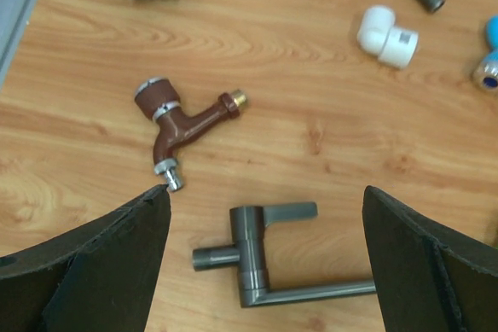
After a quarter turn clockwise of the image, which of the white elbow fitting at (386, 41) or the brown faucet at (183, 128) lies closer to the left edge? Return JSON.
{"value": "the brown faucet"}
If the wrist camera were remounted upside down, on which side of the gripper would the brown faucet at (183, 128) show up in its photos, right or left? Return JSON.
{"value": "right"}
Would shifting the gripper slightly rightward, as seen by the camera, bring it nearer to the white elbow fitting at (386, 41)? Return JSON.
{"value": "yes"}
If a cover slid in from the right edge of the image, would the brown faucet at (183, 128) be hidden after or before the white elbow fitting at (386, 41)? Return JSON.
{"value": "after"}
